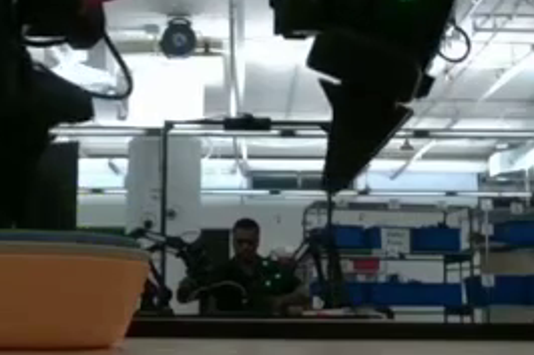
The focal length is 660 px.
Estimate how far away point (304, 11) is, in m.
0.41
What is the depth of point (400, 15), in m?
0.41
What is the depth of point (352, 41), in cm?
35.4
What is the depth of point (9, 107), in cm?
48.2
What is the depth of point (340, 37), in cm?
35.5
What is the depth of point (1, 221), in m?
0.56
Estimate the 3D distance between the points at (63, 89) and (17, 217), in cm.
11.7
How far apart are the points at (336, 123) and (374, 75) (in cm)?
7.5
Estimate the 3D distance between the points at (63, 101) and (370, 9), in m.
0.23
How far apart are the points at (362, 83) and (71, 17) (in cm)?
31.2
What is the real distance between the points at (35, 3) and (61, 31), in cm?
3.4
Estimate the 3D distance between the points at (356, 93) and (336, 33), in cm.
5.5
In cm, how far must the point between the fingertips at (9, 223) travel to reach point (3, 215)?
1.5
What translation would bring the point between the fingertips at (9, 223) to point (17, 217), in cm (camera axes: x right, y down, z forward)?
1.2, -0.5, -1.4
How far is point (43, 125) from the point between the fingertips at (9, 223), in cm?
9.0
